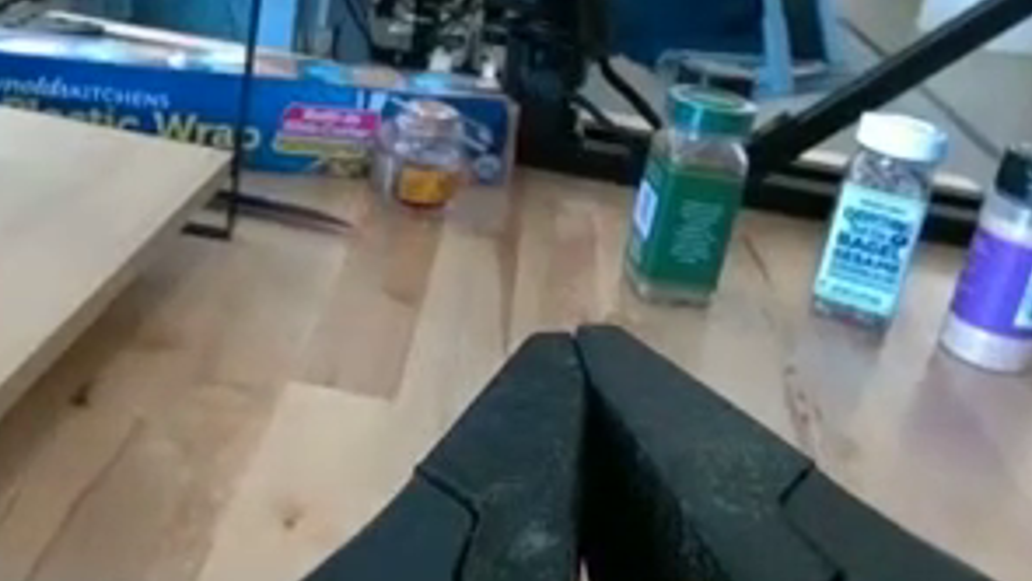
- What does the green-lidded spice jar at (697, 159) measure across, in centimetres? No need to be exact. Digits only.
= 5
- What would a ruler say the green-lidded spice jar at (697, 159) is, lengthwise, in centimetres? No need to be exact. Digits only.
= 11
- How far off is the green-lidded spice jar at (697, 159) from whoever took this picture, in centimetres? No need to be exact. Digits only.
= 57
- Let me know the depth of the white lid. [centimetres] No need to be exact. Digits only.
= 58
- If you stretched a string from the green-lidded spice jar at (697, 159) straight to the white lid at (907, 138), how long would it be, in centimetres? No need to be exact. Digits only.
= 11
